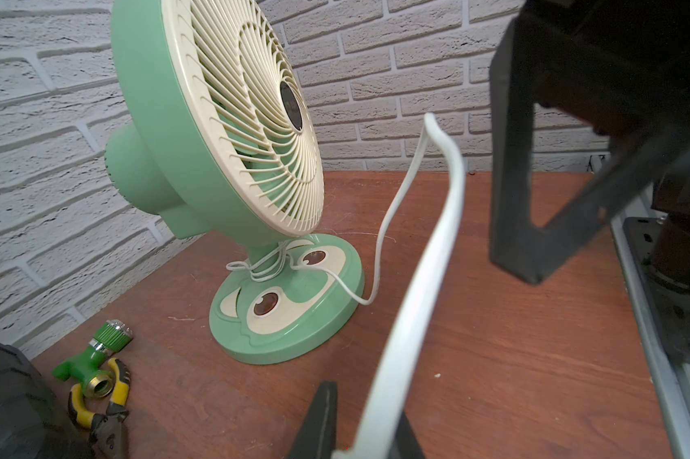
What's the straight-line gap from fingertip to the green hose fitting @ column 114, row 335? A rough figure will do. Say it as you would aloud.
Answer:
Seventeen inches
